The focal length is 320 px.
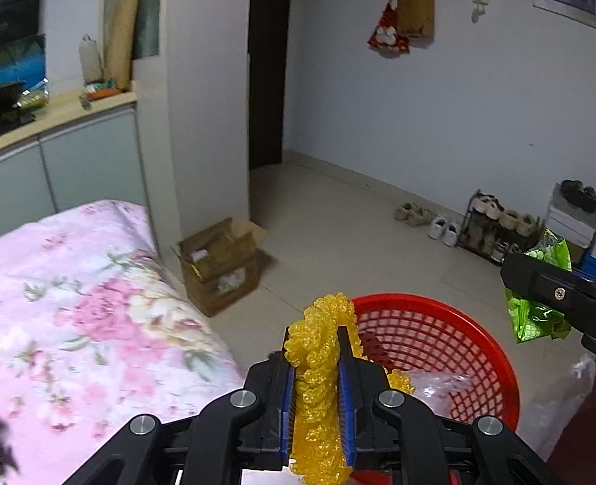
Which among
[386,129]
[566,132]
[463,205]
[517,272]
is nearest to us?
[517,272]

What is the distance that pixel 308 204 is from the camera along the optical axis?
1.938 metres

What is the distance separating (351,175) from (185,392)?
7.087 feet

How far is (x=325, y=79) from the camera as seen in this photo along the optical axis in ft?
6.650

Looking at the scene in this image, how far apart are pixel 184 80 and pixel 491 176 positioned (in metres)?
1.607

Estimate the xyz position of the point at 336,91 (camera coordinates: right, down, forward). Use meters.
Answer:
(0.251, -1.036, 2.027)

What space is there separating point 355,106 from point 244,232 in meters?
1.292

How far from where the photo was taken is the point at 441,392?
0.288 metres

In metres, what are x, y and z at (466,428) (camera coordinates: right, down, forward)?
(0.041, 0.045, 0.061)

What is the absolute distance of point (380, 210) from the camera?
76.22 inches

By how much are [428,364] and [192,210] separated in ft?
3.193

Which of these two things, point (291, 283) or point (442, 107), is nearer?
point (291, 283)

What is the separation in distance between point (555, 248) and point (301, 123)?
2402 mm

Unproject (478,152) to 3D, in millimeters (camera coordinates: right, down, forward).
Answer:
(1010, -524, 1565)

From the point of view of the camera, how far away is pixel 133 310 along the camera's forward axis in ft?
0.856

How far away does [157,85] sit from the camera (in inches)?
33.59

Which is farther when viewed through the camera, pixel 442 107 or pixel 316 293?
pixel 442 107

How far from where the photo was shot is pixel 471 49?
1.325m

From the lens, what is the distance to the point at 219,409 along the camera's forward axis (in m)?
0.068

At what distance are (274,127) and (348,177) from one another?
0.693m

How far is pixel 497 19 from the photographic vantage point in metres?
1.138

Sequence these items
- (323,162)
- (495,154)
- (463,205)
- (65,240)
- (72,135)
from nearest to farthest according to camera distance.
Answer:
1. (65,240)
2. (72,135)
3. (495,154)
4. (463,205)
5. (323,162)

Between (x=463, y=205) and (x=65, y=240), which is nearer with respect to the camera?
(x=65, y=240)
